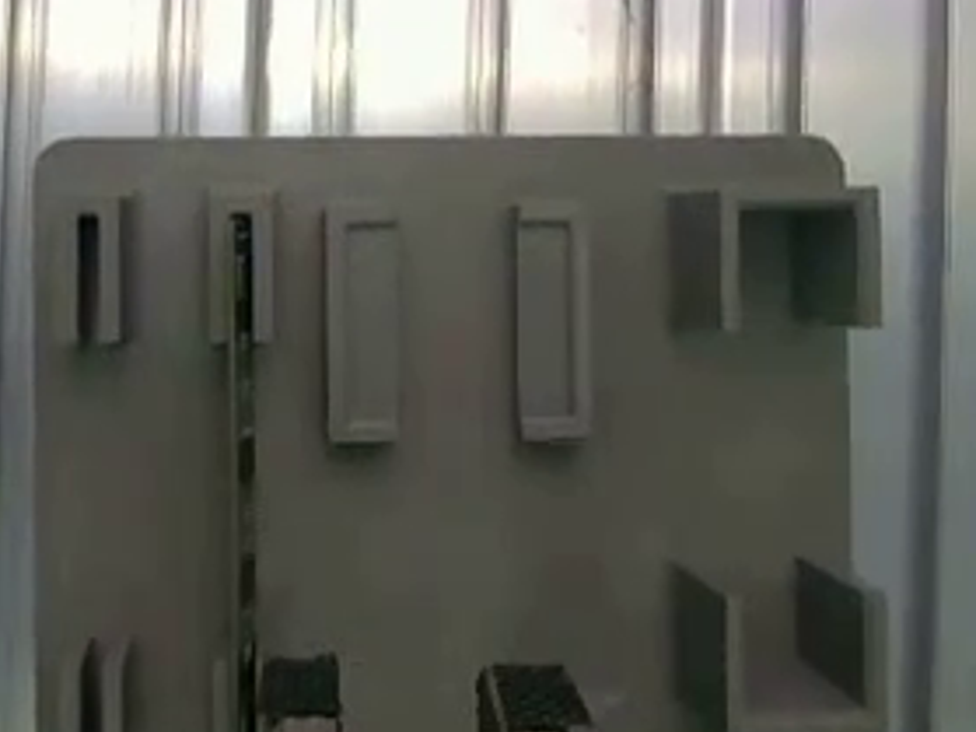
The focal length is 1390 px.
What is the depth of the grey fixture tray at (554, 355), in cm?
35.1
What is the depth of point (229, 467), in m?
0.344
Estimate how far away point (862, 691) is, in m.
0.316
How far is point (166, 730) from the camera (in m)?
0.342
